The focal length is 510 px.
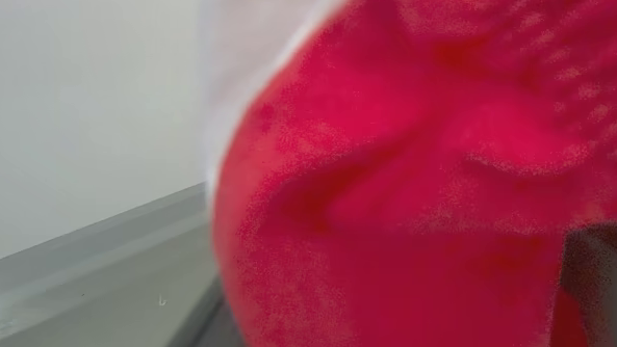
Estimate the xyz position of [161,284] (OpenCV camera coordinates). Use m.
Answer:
(-0.201, 0.153, 0.789)

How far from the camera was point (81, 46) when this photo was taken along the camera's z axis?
0.69 meters

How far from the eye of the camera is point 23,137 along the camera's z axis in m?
0.72

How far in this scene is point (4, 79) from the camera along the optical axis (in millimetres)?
668

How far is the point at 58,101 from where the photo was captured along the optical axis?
71.4cm

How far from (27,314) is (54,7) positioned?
1.286 ft

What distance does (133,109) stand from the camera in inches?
30.33

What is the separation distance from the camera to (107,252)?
827 mm

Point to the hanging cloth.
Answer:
(475,117)

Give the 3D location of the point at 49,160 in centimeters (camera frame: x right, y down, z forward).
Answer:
(-33.7, -2.0, 75.4)

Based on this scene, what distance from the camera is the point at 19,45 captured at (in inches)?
25.81

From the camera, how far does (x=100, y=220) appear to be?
847 millimetres
